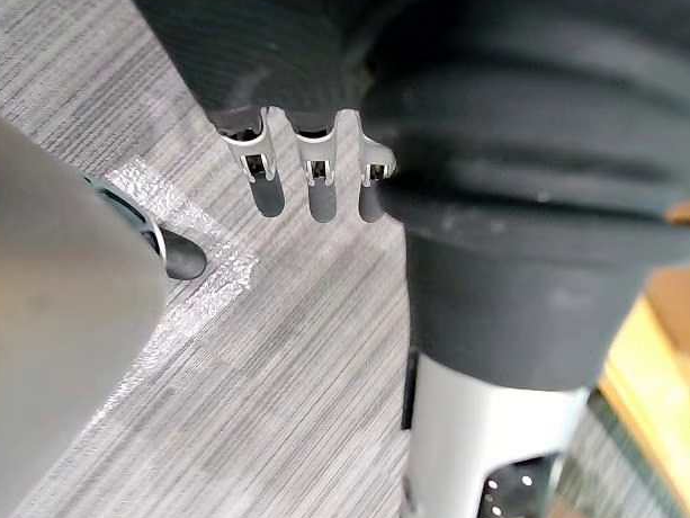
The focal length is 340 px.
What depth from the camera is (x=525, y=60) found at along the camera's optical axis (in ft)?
0.14

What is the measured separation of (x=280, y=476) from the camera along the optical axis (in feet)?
2.05

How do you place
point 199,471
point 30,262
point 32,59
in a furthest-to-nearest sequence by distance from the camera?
point 199,471 → point 32,59 → point 30,262

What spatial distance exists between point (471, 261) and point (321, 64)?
47 mm

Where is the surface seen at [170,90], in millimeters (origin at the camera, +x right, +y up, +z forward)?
(-255, 246, 521)

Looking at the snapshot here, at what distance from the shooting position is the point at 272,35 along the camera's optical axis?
63 mm

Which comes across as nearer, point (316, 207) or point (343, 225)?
point (316, 207)

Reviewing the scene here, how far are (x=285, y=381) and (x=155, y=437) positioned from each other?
0.703 ft

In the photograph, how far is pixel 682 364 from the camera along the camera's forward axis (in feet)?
2.33

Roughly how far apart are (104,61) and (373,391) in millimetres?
689

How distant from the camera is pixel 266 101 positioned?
85 millimetres

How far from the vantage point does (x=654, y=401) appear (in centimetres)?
68.8

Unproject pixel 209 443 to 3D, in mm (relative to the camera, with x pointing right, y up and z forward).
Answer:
(-227, -312, 574)

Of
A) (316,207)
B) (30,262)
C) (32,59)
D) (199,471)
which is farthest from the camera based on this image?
(199,471)

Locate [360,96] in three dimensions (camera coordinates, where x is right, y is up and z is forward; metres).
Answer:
(0.003, 0.032, 0.069)

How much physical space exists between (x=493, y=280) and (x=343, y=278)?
57.6 cm

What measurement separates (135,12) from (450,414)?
657 millimetres

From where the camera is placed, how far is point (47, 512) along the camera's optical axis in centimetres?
50.6

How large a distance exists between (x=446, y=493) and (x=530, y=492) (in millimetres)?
15

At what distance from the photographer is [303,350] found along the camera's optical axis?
612 mm

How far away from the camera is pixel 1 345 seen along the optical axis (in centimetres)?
13.2

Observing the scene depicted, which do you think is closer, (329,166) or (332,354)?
(329,166)

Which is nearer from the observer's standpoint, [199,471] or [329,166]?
[329,166]
